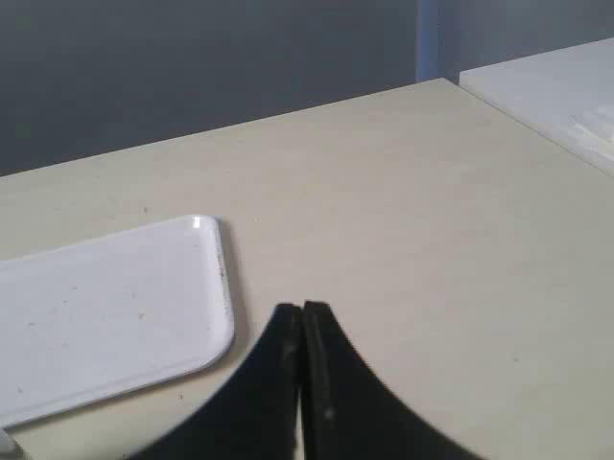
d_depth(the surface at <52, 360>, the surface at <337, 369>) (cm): 26.6
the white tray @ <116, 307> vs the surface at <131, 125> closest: white tray @ <116, 307>
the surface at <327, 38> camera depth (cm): 86.9
